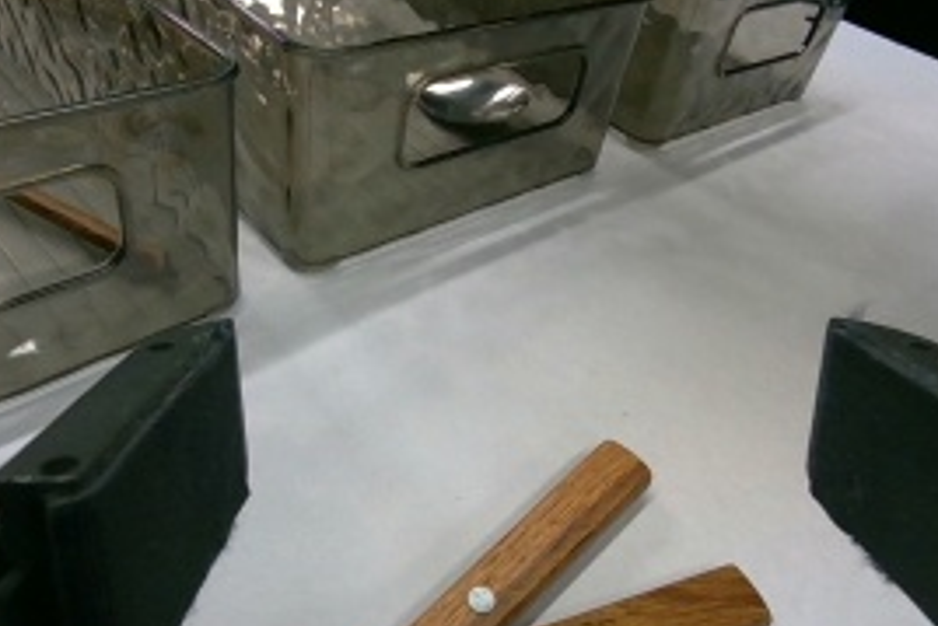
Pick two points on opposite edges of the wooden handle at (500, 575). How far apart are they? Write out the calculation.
True size ≈ 1.4 cm
Edge pixels: (482, 556), (528, 604)
Apparent size = √((528 - 482)² + (604 - 556)²) = 66 px
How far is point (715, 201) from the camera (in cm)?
32.7
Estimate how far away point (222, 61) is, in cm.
18.7
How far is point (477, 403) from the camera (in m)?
0.218
